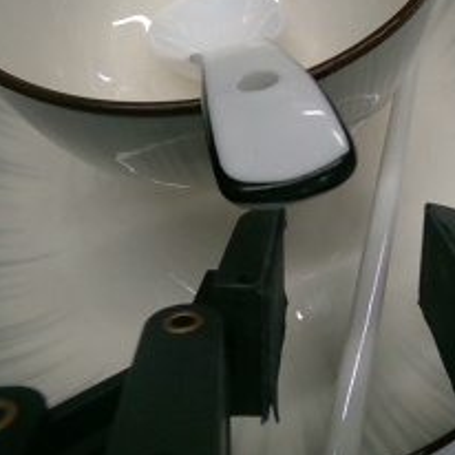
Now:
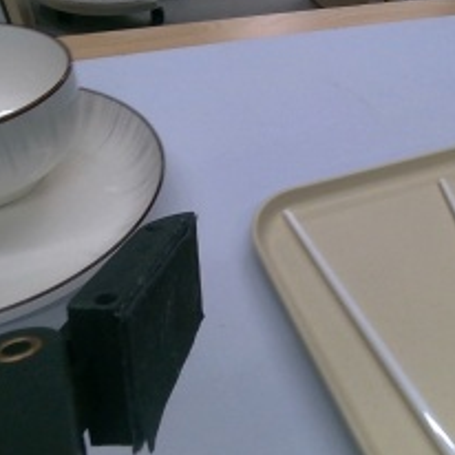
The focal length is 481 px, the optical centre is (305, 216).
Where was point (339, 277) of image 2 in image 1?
out of view
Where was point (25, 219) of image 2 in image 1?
hidden
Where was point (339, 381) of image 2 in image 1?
out of view
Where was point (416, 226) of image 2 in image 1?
out of view
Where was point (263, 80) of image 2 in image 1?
out of view
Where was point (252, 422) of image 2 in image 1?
out of view
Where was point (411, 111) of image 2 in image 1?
out of view
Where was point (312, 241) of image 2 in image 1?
out of view
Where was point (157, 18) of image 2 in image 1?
out of view
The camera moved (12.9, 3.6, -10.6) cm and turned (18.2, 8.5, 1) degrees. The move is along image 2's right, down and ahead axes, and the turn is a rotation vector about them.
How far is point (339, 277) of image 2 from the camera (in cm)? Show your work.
In image 1: out of view, so can't triangulate
Estimated depth ≈ 24.7 cm
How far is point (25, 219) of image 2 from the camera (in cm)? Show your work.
In image 1: hidden, so can't triangulate
Estimated depth ≈ 25.1 cm
